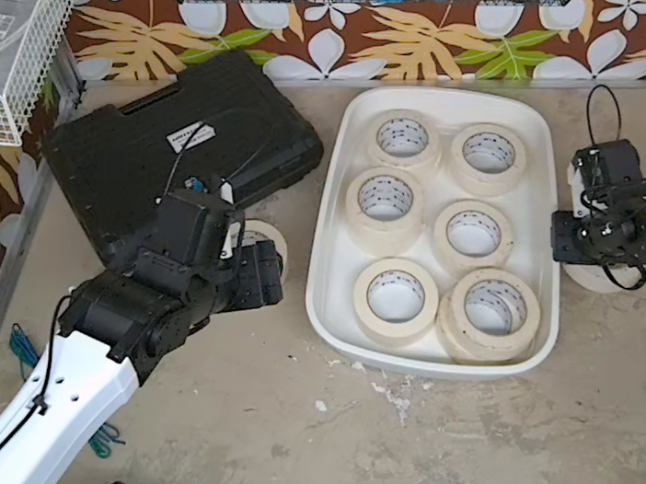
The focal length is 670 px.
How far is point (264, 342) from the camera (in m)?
0.93
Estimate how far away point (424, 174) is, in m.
1.04
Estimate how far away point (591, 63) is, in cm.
125.1
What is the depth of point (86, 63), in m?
1.24
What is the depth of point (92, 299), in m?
0.53
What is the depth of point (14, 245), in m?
1.08
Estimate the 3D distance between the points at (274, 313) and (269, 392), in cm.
11.2
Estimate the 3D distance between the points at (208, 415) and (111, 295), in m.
0.40
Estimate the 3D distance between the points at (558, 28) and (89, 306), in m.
0.93
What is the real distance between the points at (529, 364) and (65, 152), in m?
0.75
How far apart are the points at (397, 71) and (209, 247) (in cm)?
73.4
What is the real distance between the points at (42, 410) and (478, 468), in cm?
55.0
